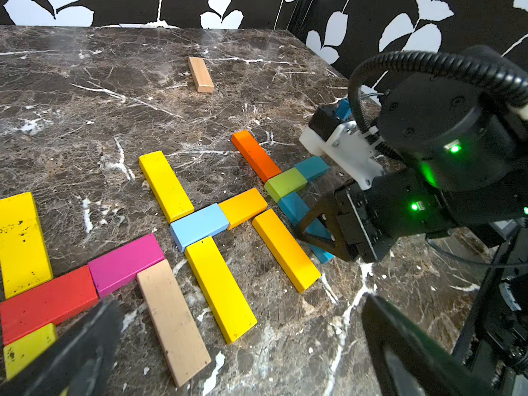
The ribbed black conduit located at <460, 66> is on the left or the right of the end effector?
Answer:
right
In this image, is the white bracket located at <339, 146> less than 0.4 meters from the tips of the fingers? Yes or no?
Answer:
yes
From the hand camera, give the ribbed black conduit located at <460, 66>'s vertical offset from the gripper centerline. In m, please. Digits only. Positive means up.
Answer:
+0.074
How far should I advance the hand so its fingertips are level with the ribbed black conduit located at <460, 66>, in m? Digits only.
Answer:
0.067
